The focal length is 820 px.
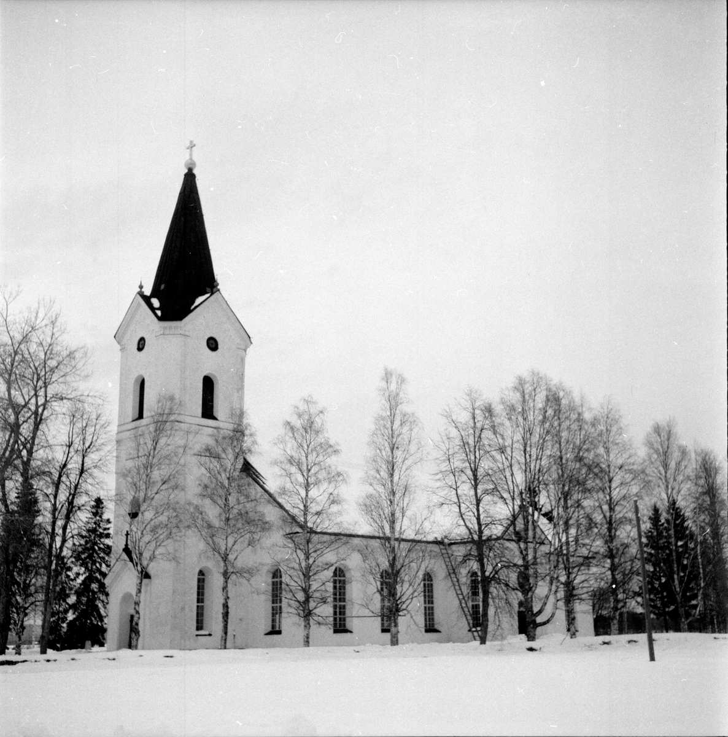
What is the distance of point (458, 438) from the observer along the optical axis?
31.4 m

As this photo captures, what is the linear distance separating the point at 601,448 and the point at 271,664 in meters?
17.0

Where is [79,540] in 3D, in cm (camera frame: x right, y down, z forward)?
(-1304, 789, 3762)

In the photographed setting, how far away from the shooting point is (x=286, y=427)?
3391 centimetres

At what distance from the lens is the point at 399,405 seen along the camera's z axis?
3356cm

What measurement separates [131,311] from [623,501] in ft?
78.4

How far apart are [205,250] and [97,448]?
12.8m

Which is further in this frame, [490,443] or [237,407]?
[237,407]

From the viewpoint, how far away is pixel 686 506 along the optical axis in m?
34.1

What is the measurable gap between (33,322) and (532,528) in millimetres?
19485

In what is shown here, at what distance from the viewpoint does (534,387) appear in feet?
101

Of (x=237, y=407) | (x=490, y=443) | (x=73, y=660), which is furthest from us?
(x=237, y=407)

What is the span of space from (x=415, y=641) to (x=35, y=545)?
59.9 feet

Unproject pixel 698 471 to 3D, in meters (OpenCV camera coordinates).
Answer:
(12.97, 4.01, 31.86)

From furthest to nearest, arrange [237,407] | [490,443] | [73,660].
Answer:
1. [237,407]
2. [490,443]
3. [73,660]

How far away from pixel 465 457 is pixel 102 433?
45.8ft

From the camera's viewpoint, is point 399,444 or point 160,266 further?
point 160,266

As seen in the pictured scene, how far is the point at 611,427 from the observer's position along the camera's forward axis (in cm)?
3225

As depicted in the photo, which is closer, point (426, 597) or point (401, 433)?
point (401, 433)

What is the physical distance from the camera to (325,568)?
1303 inches

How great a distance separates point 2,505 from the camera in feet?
87.8

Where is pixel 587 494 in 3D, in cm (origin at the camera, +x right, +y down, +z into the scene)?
(858, 484, 3150)

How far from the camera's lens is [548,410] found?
30.9m
